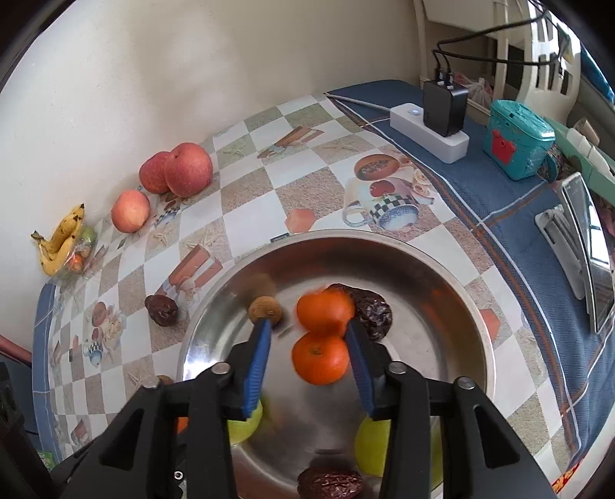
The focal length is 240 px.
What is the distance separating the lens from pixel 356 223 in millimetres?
215

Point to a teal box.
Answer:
[519,138]

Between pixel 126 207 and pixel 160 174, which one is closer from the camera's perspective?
pixel 126 207

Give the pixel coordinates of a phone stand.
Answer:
(564, 252)

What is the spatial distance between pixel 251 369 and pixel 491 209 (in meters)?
0.244

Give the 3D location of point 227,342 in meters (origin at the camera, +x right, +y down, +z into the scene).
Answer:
(-0.067, 0.067, 0.186)

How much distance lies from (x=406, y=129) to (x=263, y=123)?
23.3 centimetres

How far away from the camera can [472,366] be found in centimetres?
11.8

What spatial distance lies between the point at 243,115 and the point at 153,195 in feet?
0.747

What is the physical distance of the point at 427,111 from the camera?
0.208m

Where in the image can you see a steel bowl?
[442, 276]

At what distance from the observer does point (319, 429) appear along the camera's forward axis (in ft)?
0.472

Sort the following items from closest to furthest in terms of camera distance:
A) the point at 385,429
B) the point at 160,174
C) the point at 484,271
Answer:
the point at 385,429, the point at 484,271, the point at 160,174

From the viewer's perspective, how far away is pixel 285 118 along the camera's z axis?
1.115 feet

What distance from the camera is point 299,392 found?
0.162 metres

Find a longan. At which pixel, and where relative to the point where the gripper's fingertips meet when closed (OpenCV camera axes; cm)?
(265, 309), offset (-3.3, -0.1, 5.0)

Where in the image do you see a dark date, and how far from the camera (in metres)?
(375, 313), 0.147 metres

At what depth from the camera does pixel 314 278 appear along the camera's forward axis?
0.196 meters

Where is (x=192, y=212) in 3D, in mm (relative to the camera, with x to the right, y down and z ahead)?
(-149, -68, 280)

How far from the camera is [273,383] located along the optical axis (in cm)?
16.9

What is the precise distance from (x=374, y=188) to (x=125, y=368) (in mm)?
354

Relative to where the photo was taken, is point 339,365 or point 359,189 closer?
point 339,365

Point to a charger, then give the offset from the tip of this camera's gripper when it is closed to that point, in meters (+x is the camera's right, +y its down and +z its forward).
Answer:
(434,123), offset (0.151, -0.203, 0.082)
